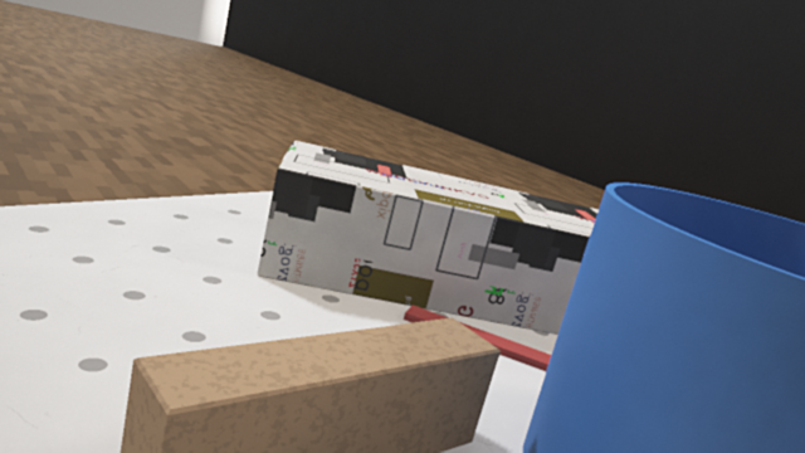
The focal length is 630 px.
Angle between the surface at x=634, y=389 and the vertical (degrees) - 1°
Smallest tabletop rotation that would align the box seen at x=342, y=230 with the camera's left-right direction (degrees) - 4°
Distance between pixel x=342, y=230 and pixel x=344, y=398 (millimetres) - 138 millimeters
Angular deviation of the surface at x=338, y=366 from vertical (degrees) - 90°
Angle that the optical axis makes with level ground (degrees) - 15°
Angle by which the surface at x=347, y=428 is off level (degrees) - 90°
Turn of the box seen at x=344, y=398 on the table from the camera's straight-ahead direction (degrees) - 47°
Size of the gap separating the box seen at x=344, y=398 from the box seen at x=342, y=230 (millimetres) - 86 millimeters
